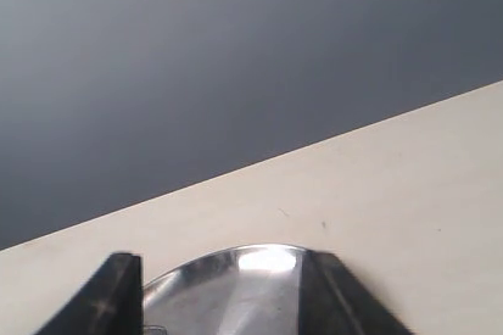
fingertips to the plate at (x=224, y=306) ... 0 centimetres right, 24 centimetres down, 32 centimetres forward.
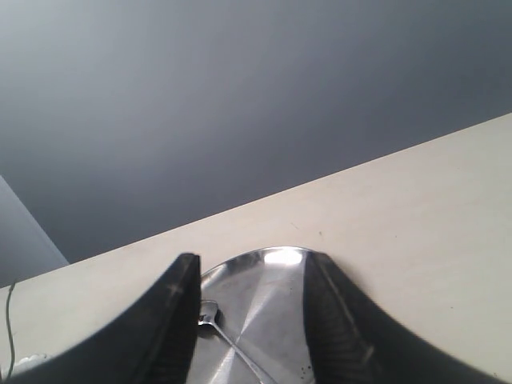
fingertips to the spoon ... 5 centimetres left, 26 centimetres down, 32 centimetres forward.
